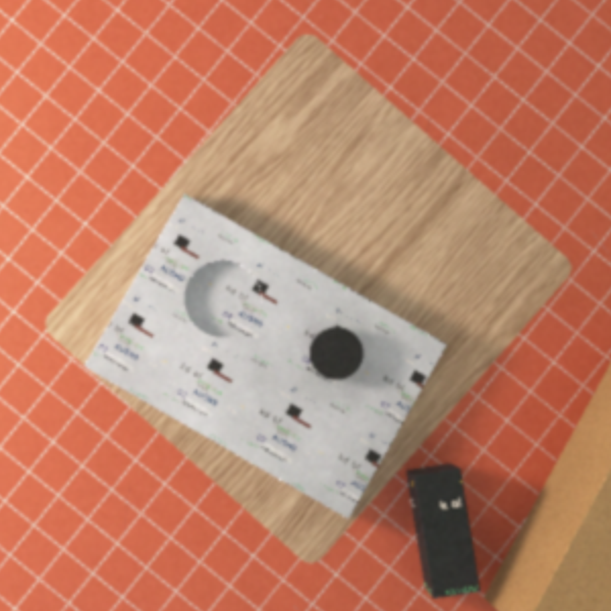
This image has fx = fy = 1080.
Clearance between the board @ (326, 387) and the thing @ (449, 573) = 0.021 metres
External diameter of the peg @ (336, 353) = 0.036 metres
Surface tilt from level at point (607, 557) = 0°
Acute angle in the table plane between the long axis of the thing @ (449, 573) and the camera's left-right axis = 81°
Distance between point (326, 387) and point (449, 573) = 0.149 metres
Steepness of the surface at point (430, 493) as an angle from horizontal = 0°
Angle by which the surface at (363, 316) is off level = 0°
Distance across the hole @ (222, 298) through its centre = 0.054 metres
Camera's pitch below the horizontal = 85°
